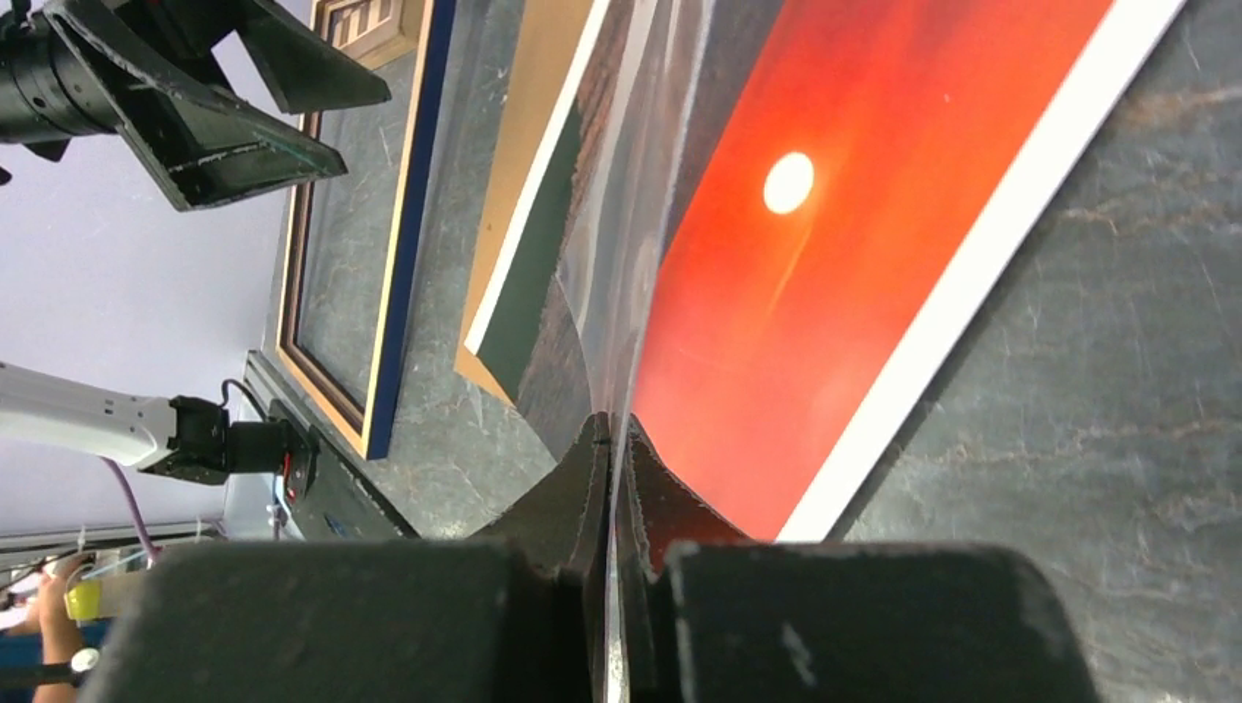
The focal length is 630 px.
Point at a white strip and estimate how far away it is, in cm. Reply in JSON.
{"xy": [1084, 95], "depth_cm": 19.6}
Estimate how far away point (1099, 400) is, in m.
0.191
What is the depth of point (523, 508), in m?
0.089
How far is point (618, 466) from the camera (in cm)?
11.0
